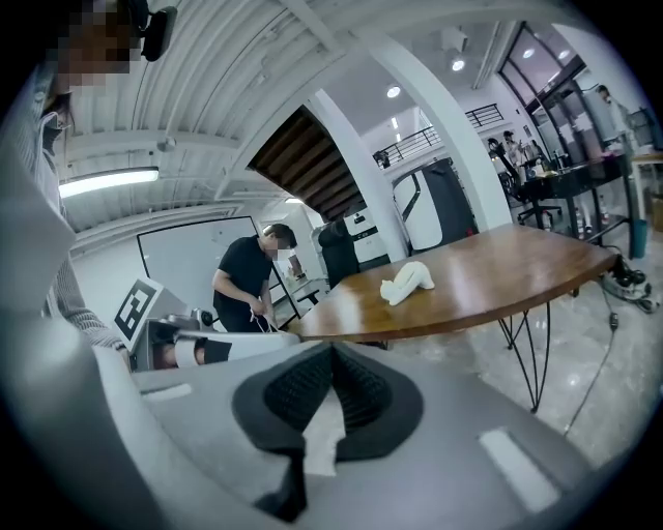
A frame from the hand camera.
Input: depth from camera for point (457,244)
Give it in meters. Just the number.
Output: 0.616
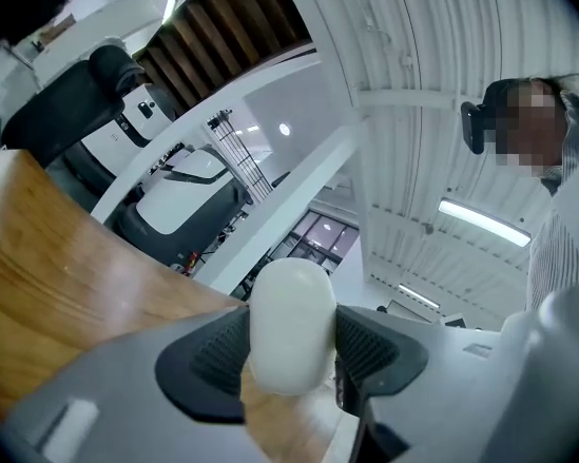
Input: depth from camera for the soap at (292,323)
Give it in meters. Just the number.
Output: 0.084
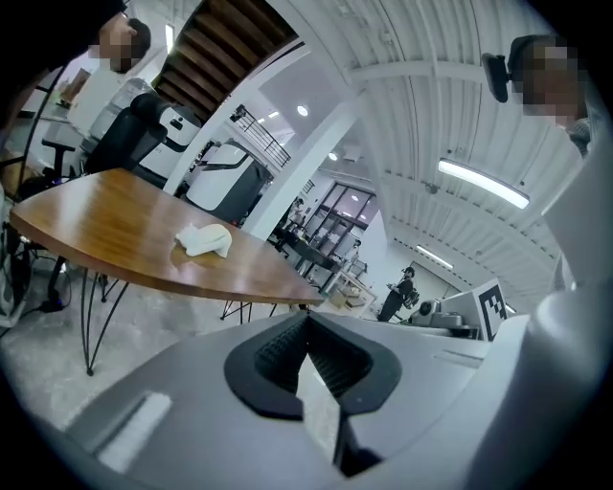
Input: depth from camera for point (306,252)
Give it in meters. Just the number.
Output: 1.631
